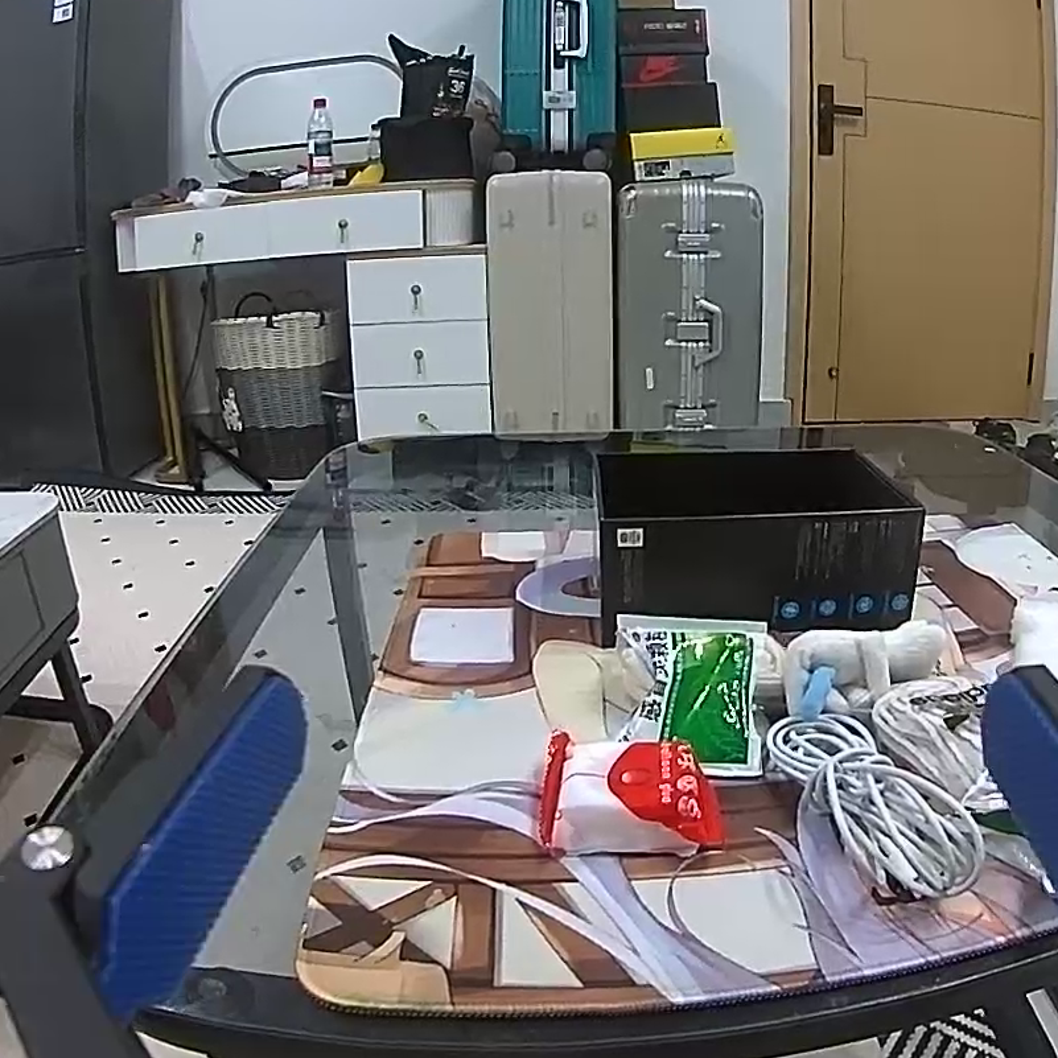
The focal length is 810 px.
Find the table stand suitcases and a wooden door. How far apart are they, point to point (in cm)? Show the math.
Table stand suitcases: at (637, 296), depth ≈ 189.4 cm
Wooden door: at (929, 111), depth ≈ 229.6 cm
Offset across the image ≈ 114.1 cm
Depth offset = 229.6 - 189.4 = 40.2 cm
Straight-line distance = √(offset across the image² + depth offset²) = √(114.1² + 40.2²) = 121.0 cm
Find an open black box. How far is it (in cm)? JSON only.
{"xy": [757, 540], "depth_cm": 41.5}
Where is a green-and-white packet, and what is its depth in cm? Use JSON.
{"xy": [711, 695], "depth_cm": 34.5}
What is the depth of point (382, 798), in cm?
29.5
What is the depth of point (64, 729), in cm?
91.0
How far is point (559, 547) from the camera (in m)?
0.554
